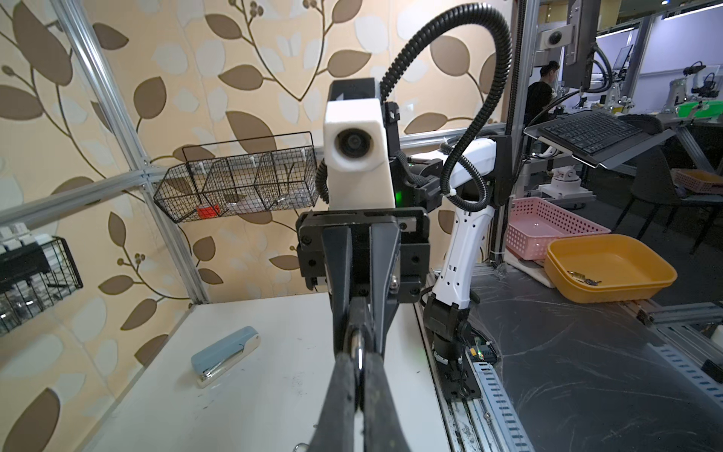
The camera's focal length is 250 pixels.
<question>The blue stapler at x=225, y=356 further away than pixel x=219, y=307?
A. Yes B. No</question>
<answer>B.</answer>
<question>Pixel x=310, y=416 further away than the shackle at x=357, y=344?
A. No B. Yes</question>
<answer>B.</answer>
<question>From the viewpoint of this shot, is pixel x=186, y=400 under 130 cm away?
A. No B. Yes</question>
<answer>B.</answer>
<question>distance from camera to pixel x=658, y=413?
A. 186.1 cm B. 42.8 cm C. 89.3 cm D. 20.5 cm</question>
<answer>B.</answer>
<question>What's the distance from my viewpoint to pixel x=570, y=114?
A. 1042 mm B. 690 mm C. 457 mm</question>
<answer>B.</answer>
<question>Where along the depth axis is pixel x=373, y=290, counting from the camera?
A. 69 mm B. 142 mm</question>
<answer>B.</answer>
